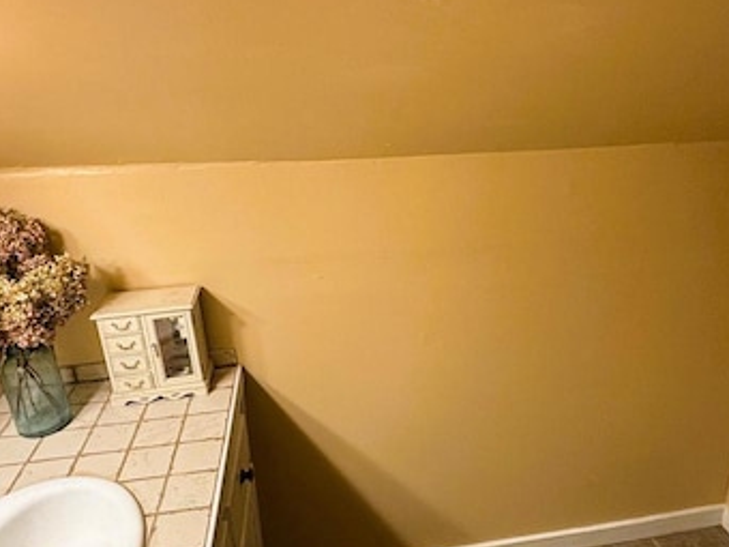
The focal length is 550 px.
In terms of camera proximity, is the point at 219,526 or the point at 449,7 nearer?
the point at 449,7

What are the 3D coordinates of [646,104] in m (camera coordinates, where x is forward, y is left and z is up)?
(1.22, -0.67, 0.40)

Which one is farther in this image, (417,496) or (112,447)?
(417,496)

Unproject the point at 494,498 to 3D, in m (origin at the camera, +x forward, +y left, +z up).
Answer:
(1.84, -0.45, -0.77)

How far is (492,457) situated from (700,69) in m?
1.28

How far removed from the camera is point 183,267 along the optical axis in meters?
1.48

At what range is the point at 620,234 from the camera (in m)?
1.53

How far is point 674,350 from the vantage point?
1689 mm

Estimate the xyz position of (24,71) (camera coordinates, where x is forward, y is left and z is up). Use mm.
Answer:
(982, 571, 345)

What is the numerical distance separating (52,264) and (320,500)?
106 cm

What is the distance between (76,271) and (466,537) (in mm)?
1486

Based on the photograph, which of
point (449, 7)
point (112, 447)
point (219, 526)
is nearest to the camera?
point (449, 7)

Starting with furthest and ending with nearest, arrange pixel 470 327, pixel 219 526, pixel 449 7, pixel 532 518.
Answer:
pixel 532 518
pixel 470 327
pixel 219 526
pixel 449 7

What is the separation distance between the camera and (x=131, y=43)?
918mm

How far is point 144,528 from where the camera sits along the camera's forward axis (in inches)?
40.4

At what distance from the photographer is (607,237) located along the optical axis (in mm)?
1530

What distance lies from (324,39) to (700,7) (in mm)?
649

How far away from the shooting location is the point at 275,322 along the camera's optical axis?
1.55 metres

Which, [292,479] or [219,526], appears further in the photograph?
[292,479]

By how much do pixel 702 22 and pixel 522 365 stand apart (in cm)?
105

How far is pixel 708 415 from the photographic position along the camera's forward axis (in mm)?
1795

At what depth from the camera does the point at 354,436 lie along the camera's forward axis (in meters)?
1.70

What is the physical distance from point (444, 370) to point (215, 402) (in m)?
0.66
